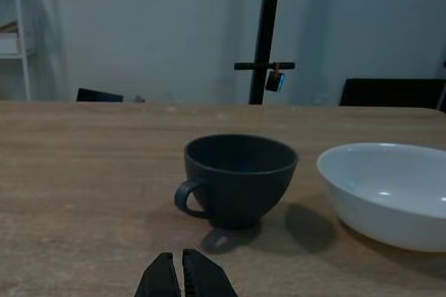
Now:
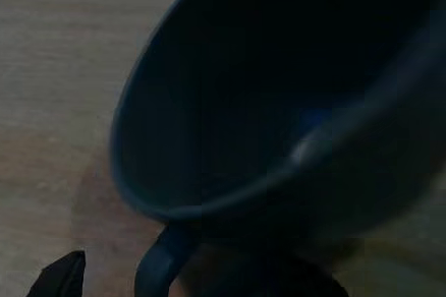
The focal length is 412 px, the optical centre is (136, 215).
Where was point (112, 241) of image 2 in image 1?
[150, 223]
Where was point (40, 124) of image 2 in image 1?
[101, 195]
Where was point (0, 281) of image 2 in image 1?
[116, 235]
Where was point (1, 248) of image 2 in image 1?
[111, 228]
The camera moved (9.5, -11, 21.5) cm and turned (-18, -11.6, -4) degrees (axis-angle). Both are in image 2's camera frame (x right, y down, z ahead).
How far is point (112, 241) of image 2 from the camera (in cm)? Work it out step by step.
Match in image 1: (150, 223)
Lens distortion: small
With the camera's turn undone = (150, 223) rotated by (18, 11.6, 4) degrees = (243, 92)
Disparity in y = 92 - 241 = -149 px
Pixels from centre = 92 - 215 = -123 px
Depth = (focal length · move down - pixels from centre · move ahead) / disparity = (412 · (-11) - (-123) · 21.5) / (-149) = (-4532 - (-2644.5)) / (-149) = -1887.5 / (-149) = 12.7 cm
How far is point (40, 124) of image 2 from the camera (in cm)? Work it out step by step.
Match in image 1: (101, 195)
Lens distortion: small
With the camera's turn undone = (101, 195) rotated by (18, 11.6, 4) degrees = (192, 58)
Disparity in x = 192 - 40 = 152 px
Pixels from centre = 192 - 136 = 56 px
Depth = (focal length · move right - pixels from centre · move ahead) / disparity = (412 · 9.5 - 56 · 21.5) / 152 = (3914 - 1204) / 152 = 2710 / 152 = 17.8 cm
